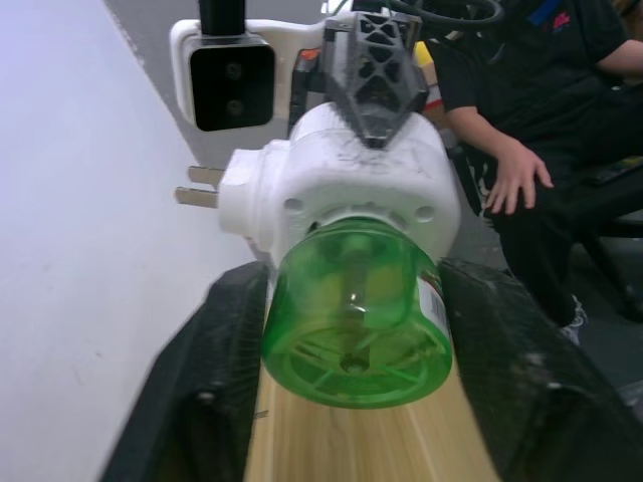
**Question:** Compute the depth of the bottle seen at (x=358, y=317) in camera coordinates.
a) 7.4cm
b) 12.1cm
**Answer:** a)

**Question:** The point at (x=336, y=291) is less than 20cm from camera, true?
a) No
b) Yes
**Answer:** b)

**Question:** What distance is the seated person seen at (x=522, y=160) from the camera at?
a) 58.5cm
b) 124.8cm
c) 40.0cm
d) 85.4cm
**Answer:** d)

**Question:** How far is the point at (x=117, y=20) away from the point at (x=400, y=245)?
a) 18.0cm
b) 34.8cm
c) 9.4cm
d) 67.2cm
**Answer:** d)

